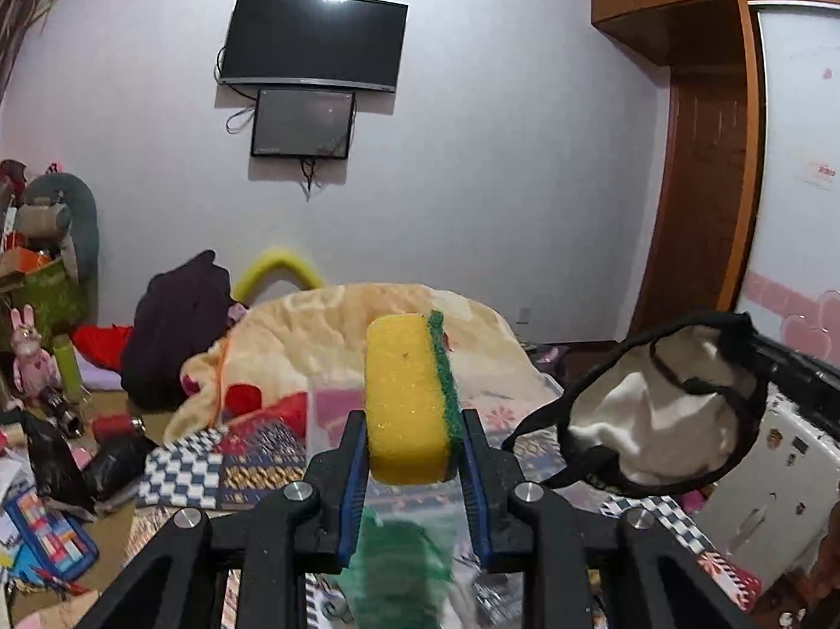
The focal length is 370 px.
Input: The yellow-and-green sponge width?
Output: Best guess: 29 millimeters.
